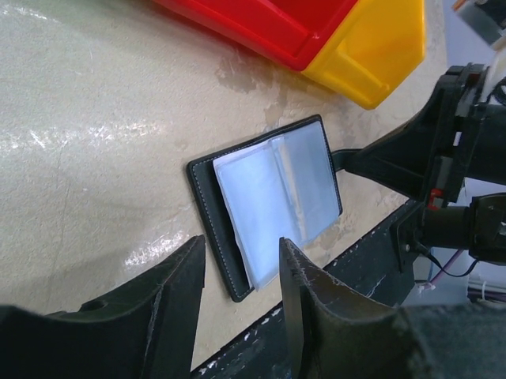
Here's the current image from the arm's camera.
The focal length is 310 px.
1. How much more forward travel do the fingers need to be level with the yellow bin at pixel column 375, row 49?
228 millimeters
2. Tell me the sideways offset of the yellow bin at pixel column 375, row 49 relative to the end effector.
127 millimeters to the right
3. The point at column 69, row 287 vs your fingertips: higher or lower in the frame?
lower
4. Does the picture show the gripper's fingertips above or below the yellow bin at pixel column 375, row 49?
below
